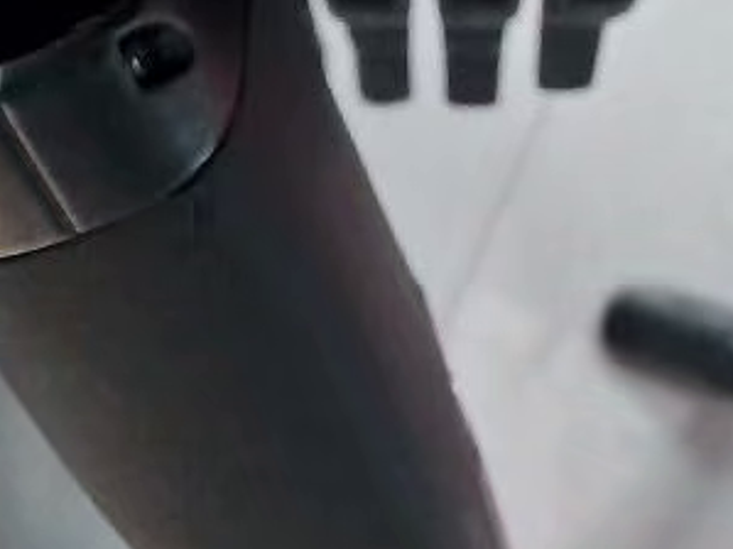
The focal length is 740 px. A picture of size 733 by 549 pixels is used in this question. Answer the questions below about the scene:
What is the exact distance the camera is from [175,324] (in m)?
0.070

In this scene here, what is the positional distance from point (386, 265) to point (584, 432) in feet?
1.856

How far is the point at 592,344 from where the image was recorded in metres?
0.605

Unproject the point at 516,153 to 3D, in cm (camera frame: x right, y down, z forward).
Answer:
(12.9, -10.5, 62.4)

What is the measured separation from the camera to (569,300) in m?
0.610

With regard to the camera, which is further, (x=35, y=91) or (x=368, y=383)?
(x=368, y=383)

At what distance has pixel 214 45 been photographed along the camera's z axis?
6.1 centimetres

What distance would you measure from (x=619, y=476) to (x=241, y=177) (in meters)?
0.594

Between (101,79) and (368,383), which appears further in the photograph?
(368,383)

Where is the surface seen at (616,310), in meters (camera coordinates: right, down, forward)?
(0.203, 0.028, 0.599)

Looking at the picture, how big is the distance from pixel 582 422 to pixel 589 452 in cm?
2.3

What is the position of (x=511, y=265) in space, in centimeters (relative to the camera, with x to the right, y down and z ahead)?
(12.4, -0.8, 62.7)

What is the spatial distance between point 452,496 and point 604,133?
0.555 metres

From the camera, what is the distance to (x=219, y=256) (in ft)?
0.220

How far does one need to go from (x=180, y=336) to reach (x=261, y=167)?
0.059 feet

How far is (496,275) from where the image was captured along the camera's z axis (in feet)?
2.071

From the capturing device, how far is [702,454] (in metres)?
0.573

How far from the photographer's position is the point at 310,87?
0.233 feet

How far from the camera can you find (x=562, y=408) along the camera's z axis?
2.006ft

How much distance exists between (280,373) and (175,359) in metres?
0.010
